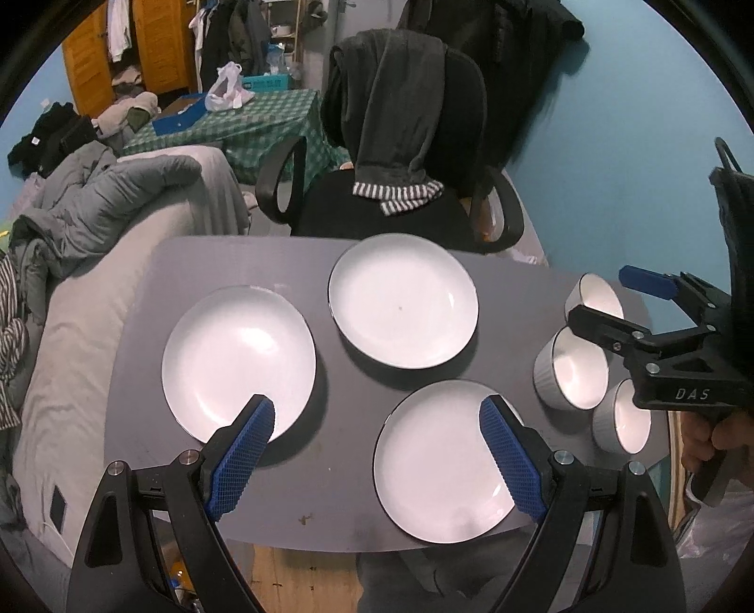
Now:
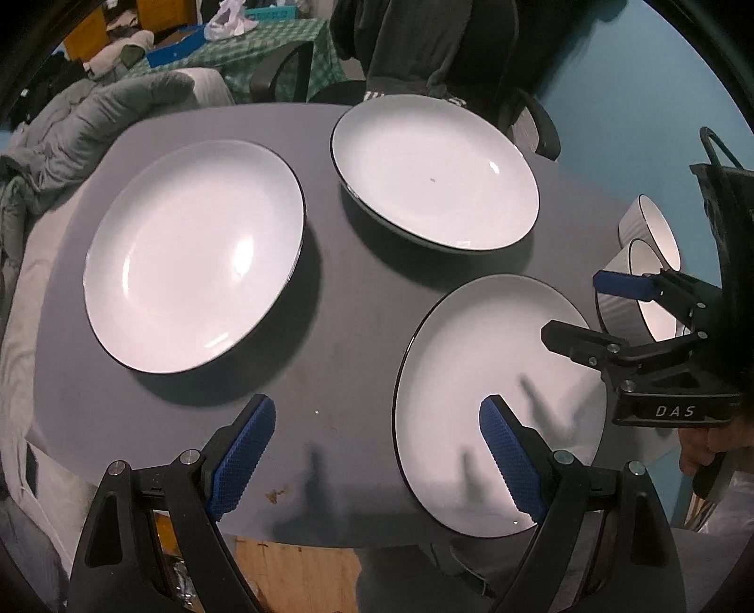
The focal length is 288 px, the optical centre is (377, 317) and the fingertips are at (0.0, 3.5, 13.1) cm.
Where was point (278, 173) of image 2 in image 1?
[293, 316]
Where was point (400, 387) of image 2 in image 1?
[378, 452]
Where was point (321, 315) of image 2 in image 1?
[329, 410]
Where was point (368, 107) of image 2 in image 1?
[354, 252]
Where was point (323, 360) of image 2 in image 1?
[332, 437]
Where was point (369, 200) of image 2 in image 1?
[355, 337]
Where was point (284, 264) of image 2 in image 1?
[306, 385]
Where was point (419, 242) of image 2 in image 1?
[388, 365]
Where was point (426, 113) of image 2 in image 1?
[396, 249]
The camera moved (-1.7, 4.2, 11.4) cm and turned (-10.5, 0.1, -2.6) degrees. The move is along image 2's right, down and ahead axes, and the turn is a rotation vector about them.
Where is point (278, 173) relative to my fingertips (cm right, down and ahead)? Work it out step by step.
In image 1: (293, 316)
Lens distortion: too large to triangulate
Depth by eye ≈ 17.1 cm
Right of the camera ≈ -6.8 cm
Down from the camera ≈ -9.8 cm
Offset = (right, down, depth) - fingertips = (-6.8, -9.8, 17.1) - (0.0, 3.5, 13.1) = (-6.8, -13.3, 4.0) cm
Is that point where the fingertips would close? no
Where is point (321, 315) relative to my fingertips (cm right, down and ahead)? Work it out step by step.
In image 1: (329, 410)
Lens distortion: too large to triangulate
Depth by eye ≈ 17.7 cm
Right of the camera = (x - centre x) · depth / focal length = (321 - 377) · 17.7 / 288 = -3.4 cm
Down from the camera = (y - centre y) · depth / focal length = (315 - 317) · 17.7 / 288 = -0.1 cm
Offset = (right, down, depth) - fingertips = (-3.4, -0.1, 17.7) - (0.0, 3.5, 13.1) = (-3.4, -3.6, 4.6) cm
Is that point where the fingertips would close? no
